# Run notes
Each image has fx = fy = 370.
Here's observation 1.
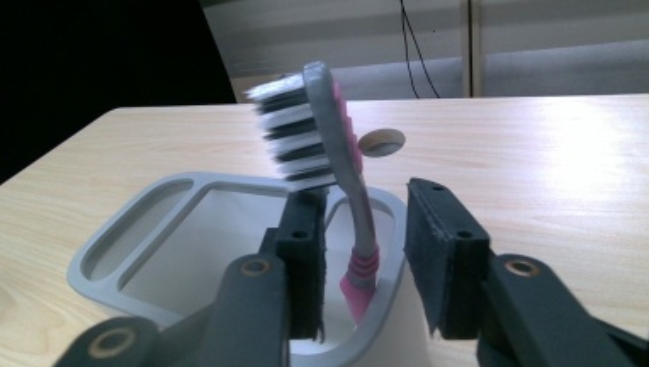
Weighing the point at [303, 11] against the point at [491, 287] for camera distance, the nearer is the point at [491, 287].
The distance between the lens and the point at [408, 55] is 140 cm.
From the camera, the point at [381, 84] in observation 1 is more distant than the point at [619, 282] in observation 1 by 133 cm.
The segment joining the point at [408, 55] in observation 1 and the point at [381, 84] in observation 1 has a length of 17 cm.
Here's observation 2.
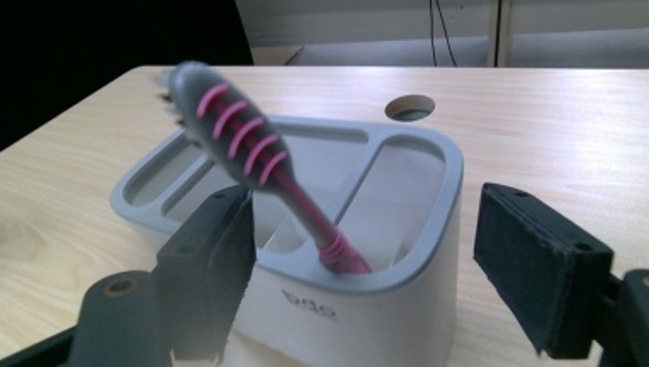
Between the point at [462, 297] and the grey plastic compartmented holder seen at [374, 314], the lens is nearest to the grey plastic compartmented holder seen at [374, 314].
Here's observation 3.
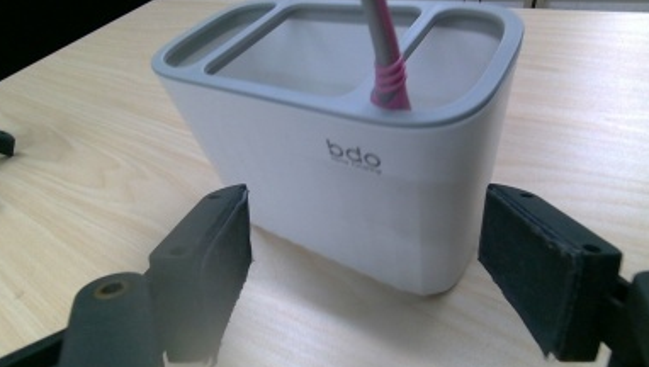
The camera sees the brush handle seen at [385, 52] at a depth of 9 cm.
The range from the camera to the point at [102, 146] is 35 cm.
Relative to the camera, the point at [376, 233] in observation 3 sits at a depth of 15 cm.
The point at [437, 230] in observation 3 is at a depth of 14 cm.
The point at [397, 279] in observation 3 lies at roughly 18 cm from the camera.
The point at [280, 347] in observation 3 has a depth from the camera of 18 cm.
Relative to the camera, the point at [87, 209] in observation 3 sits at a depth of 29 cm.
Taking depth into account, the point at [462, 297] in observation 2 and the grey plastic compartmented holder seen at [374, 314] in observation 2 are 12 cm apart.
